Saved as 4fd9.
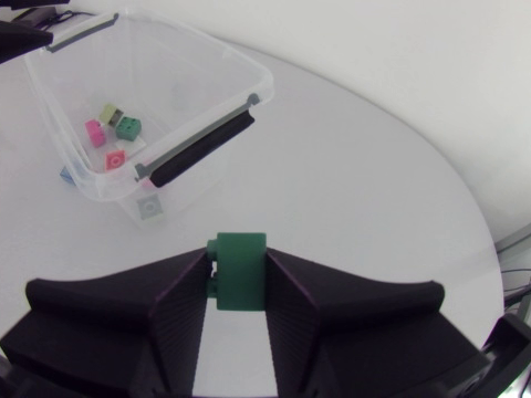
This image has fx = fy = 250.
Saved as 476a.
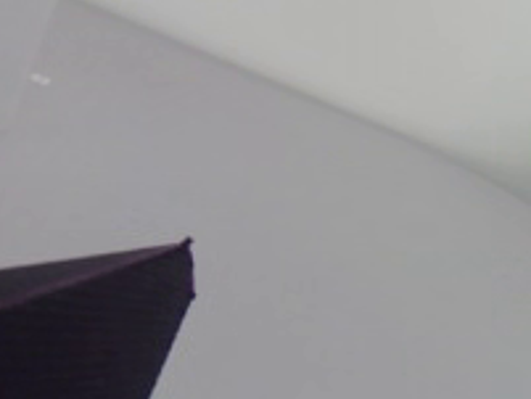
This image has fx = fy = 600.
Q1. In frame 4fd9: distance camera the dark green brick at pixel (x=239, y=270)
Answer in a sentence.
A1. The dark green brick at pixel (x=239, y=270) sits 95 mm from the camera.

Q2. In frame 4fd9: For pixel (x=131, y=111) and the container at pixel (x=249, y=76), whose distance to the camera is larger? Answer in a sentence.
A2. In terms of distance to the camera, between pixel (x=131, y=111) and the container at pixel (x=249, y=76) the larger belongs to pixel (x=131, y=111).

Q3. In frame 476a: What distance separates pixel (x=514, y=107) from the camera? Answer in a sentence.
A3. The camera sees pixel (x=514, y=107) at a depth of 779 mm.

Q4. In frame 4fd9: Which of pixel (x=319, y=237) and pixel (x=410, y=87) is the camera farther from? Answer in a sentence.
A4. Of pixel (x=319, y=237) and pixel (x=410, y=87), the more distant from the viewpoint is pixel (x=410, y=87).

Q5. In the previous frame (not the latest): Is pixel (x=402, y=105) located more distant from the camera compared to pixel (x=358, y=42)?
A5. yes

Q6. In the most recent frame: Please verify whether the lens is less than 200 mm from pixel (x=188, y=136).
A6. no

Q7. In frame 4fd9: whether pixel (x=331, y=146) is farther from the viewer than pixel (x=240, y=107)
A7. yes

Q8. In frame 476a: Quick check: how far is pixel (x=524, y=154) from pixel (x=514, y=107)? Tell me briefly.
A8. Straight-line distance, pixel (x=524, y=154) to pixel (x=514, y=107): 77 mm.

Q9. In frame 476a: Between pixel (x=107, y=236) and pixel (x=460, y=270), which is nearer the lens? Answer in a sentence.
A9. Of pixel (x=460, y=270) and pixel (x=107, y=236), the lower depth value goes to pixel (x=107, y=236).

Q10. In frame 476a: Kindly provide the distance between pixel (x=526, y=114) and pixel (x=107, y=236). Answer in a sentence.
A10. The straight-line distance between pixel (x=526, y=114) and pixel (x=107, y=236) is 624 mm.

